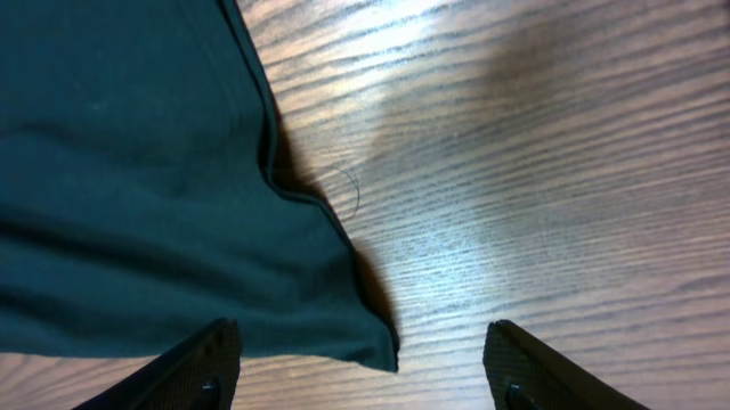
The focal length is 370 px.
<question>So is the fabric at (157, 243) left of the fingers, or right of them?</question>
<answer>left</answer>
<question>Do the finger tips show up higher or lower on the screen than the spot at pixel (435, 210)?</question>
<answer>lower</answer>
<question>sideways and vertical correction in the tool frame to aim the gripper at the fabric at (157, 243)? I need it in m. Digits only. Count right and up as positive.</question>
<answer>[-0.124, -0.043]</answer>
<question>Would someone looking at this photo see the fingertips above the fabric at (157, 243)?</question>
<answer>no</answer>
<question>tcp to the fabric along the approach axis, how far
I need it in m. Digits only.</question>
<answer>0.119</answer>
